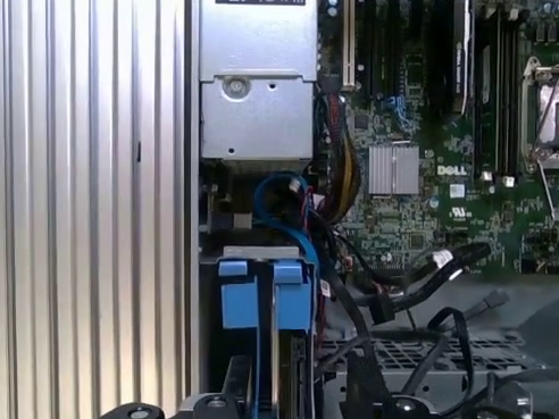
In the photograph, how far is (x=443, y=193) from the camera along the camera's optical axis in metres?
0.404

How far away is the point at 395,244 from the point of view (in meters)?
0.402

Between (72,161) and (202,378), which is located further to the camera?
(72,161)

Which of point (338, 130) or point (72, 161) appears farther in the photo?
point (72, 161)

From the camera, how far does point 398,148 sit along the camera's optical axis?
395mm

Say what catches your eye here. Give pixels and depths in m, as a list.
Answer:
- silver-grey disk (291, 378): 0.263 m

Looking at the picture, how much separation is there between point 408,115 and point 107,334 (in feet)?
1.118

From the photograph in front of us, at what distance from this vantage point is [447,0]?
35.8 centimetres

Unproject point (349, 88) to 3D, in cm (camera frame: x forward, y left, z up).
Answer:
(39.2, -5.9, 10.3)

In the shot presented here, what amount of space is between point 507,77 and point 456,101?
101mm

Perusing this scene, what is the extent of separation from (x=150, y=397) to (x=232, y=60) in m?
0.322

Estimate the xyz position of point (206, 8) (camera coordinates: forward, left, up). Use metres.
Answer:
(0.252, 0.041, 0.111)

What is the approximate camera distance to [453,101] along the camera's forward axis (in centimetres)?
33.3

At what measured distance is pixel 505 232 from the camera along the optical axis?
16.00 inches

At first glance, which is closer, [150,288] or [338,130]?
[338,130]

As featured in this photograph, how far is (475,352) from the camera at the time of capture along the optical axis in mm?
371

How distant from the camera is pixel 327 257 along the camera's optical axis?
0.320 meters

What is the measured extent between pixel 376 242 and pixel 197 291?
7.96 inches
